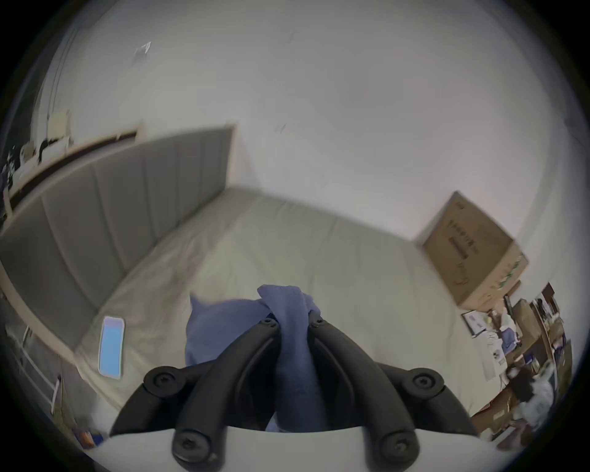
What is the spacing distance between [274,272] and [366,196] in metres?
0.760

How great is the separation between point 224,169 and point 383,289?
1.017 metres

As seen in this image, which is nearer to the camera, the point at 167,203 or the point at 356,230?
the point at 167,203

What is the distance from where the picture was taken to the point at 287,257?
67.3 cm

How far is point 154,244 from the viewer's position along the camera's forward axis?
1.620 feet

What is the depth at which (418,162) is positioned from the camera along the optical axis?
83.7 cm

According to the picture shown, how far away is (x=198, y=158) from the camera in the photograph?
2.054ft

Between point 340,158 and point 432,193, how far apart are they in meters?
0.687

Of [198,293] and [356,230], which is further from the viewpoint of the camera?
[356,230]

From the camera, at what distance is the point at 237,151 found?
0.949m

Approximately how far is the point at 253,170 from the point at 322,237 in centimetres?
58.6

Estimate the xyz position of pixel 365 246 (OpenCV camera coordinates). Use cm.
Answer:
(37.8, 5.4, 88.7)

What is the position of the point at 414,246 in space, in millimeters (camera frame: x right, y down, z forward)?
(867, 74, 1084)

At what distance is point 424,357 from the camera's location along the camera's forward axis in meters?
0.397

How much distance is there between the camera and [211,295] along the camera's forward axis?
0.454 metres

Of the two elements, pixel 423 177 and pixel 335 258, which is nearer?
pixel 335 258

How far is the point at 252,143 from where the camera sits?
3.010 ft
